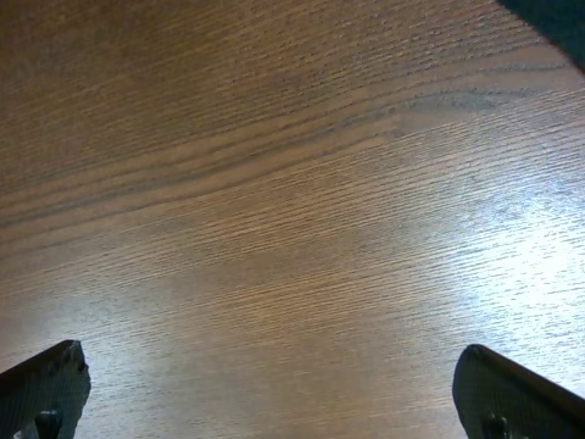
In this photo, of pixel column 90, row 292 and pixel column 395, row 156, the more distant one is pixel column 90, row 292.
Pixel column 300, row 240 sits twenty-two centimetres from the camera.
Of pixel column 106, row 324 and pixel column 28, row 159, the one with the larger depth is pixel column 106, row 324.
Along the camera's viewing axis, pixel column 284, row 173 is twenty-one centimetres out.
